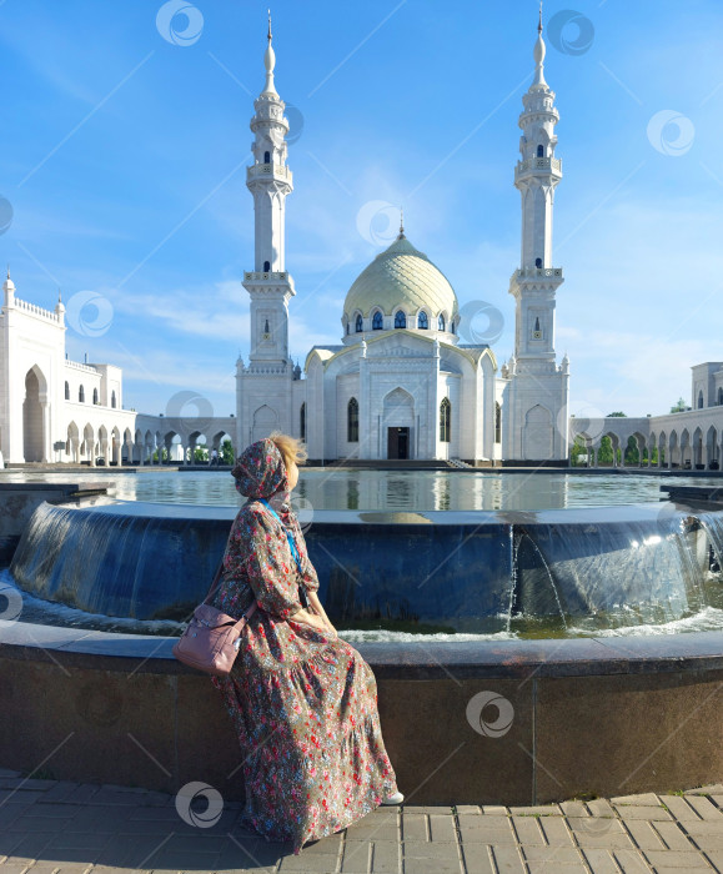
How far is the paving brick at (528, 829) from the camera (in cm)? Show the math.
Edges: (522, 809), (533, 844)
Physical size ≈ 15.1 cm
Size in the image = √((533 - 522)² + (844 - 809)²) = 37 px
Focal length ≈ 630 px
Depth = focal length · physical size / size in the image = 630 · 15.1 / 37 = 257.1 cm
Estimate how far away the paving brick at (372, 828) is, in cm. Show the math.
Edges: (346, 830), (397, 830)
Physical size ≈ 20.2 cm
Size in the image = 397 - 346 = 51 px
Depth = focal length · physical size / size in the image = 630 · 20.2 / 51 = 249.5 cm
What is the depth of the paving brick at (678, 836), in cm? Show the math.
Edges: (654, 824), (697, 848)
Physical size ≈ 19.4 cm
Size in the image = √((697 - 654)² + (848 - 824)²) = 49 px
Depth = focal length · physical size / size in the image = 630 · 19.4 / 49 = 249.4 cm
